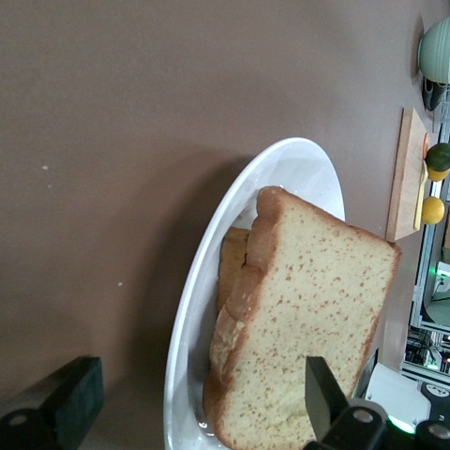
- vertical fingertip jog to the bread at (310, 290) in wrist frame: Up: 2.7 centimetres.
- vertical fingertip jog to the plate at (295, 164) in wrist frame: Up: 9.6 centimetres.
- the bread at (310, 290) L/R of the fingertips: Right.
